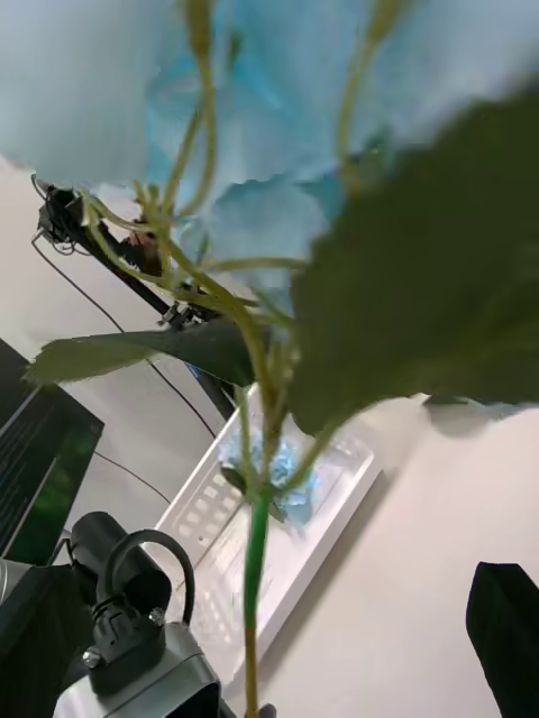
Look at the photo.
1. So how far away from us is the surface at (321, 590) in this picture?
It's 53.1 centimetres away.
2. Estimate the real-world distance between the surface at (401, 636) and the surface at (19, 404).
They're about 164.5 centimetres apart.
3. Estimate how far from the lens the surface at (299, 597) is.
It's about 52.6 centimetres away.
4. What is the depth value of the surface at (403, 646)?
I'd estimate 41.7 centimetres.
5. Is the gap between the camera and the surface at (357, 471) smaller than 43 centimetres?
No.
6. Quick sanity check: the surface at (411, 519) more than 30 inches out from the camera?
No.
